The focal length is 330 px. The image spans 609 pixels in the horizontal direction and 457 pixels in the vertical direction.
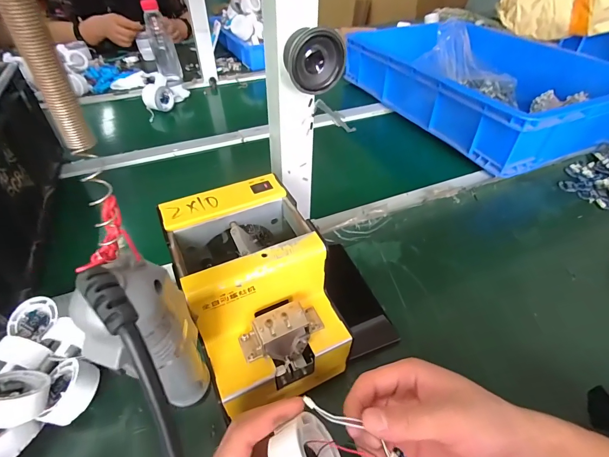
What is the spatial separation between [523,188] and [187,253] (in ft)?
1.86

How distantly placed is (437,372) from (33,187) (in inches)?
24.47

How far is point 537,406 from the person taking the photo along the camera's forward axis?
1.084 ft

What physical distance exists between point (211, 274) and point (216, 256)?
3.88 inches

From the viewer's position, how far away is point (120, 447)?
30.0cm

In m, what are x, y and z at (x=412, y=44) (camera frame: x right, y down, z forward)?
(0.298, -0.509, 0.903)

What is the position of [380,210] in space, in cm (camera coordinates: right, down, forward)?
(11.8, -2.8, 50.6)

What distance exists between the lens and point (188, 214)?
31.1cm

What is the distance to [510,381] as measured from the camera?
1.149 feet

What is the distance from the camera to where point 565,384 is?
0.34 metres

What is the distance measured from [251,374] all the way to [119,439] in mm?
153

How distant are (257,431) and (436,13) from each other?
164.9cm

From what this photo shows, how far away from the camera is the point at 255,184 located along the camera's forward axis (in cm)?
34.0

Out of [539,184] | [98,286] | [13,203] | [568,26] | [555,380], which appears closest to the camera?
[98,286]

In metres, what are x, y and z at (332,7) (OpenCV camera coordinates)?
(0.201, -1.608, 2.378)

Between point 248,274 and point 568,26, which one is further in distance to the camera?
point 568,26

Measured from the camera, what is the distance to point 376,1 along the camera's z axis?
2.22 metres

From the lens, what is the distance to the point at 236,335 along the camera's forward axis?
0.29 metres

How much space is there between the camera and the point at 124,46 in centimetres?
110.1

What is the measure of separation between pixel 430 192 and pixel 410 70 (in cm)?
33.6

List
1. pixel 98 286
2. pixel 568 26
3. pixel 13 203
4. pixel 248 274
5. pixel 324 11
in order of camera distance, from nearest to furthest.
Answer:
pixel 98 286 → pixel 248 274 → pixel 13 203 → pixel 568 26 → pixel 324 11

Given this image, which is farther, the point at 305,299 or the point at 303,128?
the point at 303,128

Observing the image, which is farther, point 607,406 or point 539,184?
point 539,184
